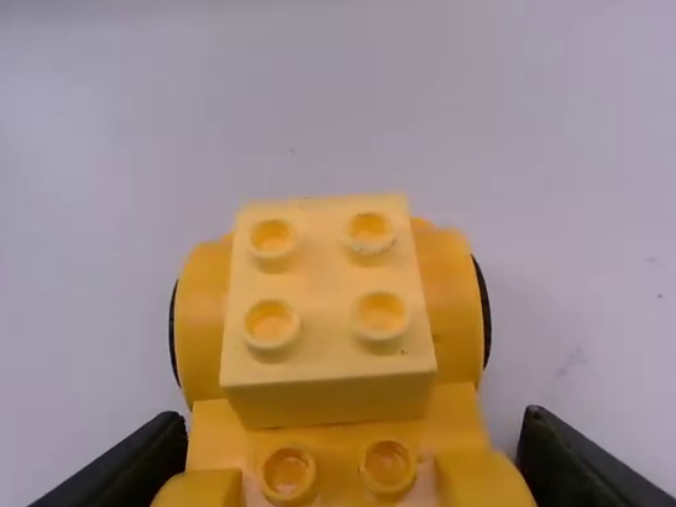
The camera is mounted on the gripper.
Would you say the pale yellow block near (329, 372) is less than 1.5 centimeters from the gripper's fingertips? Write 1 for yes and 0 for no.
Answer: 0
